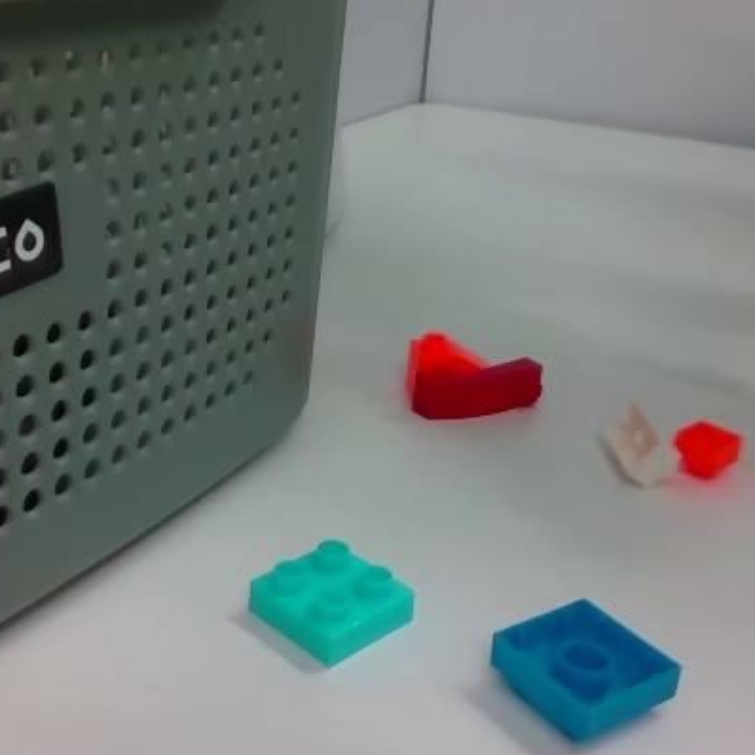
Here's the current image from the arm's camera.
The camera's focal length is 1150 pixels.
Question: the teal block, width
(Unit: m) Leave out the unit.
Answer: 0.032

